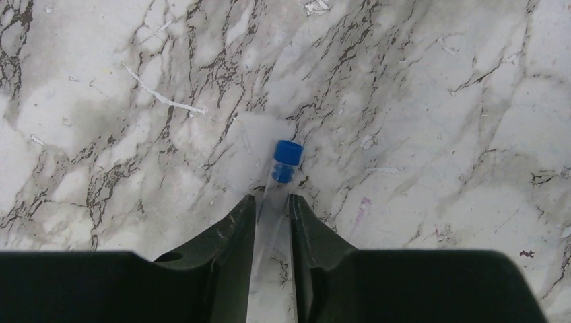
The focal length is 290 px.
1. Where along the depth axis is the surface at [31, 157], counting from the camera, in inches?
5.5 inches
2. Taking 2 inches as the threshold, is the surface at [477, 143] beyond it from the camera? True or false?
True
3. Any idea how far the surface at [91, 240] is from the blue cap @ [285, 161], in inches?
4.4 inches
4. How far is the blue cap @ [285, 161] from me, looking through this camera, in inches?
5.7 inches
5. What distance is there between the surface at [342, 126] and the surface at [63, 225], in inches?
6.0 inches
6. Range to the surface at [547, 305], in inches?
7.1 inches
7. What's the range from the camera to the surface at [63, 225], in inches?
5.9 inches
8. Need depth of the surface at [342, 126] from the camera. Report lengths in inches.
5.8 inches
